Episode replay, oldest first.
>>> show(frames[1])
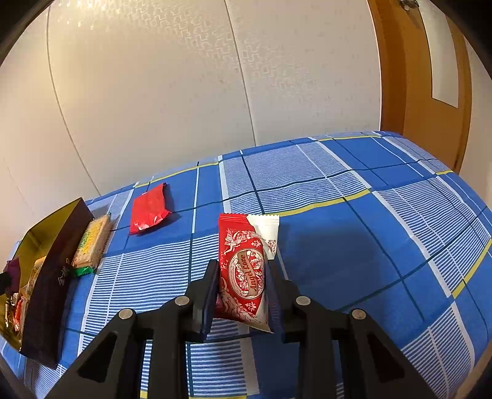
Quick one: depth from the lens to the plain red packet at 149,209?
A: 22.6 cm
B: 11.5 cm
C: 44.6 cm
A
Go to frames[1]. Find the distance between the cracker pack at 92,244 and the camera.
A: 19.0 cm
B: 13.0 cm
A
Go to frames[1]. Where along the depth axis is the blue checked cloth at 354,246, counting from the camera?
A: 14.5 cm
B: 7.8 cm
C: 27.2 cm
A
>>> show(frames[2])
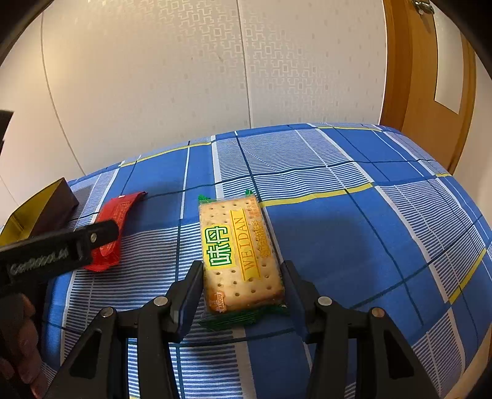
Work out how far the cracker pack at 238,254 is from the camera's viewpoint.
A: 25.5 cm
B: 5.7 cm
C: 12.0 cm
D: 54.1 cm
C
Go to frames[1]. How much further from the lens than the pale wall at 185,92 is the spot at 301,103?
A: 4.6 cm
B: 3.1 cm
A
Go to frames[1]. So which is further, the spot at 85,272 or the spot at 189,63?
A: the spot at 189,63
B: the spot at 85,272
A
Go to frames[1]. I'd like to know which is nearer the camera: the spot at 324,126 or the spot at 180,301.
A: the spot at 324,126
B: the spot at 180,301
B
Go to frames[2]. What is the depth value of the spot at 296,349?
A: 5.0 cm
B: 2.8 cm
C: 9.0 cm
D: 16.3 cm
C
